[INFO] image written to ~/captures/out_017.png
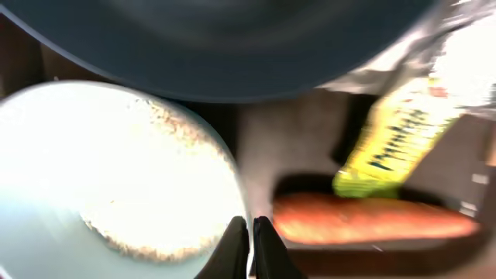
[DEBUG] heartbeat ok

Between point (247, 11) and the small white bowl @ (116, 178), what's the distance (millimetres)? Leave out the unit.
115
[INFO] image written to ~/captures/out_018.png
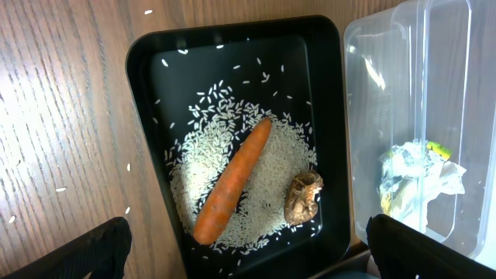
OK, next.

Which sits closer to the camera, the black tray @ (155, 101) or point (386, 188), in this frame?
black tray @ (155, 101)
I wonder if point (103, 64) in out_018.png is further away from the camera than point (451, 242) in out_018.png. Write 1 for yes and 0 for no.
0
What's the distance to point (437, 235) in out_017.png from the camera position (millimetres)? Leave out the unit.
160
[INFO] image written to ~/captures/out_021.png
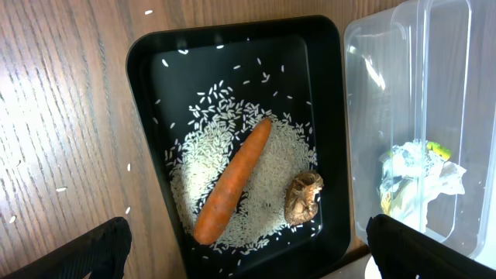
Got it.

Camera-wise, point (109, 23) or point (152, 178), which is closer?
point (109, 23)
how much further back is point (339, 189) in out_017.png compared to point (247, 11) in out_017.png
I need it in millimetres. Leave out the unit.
23
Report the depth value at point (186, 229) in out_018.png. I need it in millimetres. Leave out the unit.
251
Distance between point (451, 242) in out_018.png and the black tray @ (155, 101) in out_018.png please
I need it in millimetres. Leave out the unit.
413
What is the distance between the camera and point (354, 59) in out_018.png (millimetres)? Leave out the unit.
289
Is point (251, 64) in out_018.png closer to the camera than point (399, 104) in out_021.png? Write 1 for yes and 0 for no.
1
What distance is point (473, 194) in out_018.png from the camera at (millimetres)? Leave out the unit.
324
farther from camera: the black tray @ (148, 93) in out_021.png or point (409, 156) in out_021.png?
point (409, 156) in out_021.png
